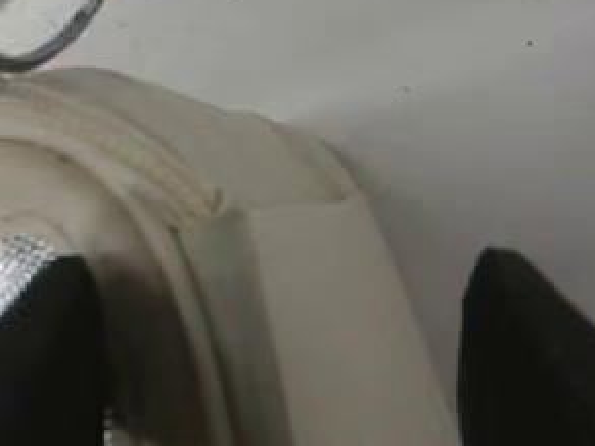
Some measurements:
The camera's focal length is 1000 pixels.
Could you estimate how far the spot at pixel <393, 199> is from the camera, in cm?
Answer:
23.6 centimetres
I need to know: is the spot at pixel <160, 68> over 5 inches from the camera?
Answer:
yes
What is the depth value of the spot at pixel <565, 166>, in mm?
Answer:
225 millimetres
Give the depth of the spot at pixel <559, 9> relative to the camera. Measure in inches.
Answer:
8.8 inches
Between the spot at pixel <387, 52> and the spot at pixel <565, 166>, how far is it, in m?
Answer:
0.048 metres
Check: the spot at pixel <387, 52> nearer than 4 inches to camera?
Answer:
no
